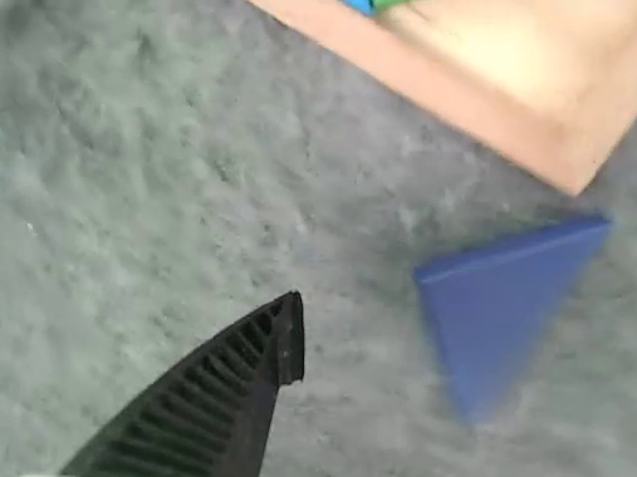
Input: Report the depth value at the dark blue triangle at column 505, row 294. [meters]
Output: around 0.144 m
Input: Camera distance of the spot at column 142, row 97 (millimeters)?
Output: around 137 mm
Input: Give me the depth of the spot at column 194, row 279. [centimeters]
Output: around 15.2 cm
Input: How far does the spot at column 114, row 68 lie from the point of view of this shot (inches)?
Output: around 5.3 in
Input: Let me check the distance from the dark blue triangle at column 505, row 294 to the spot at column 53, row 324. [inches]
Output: around 4.7 in
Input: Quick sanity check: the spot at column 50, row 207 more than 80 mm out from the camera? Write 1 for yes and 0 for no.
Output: 1
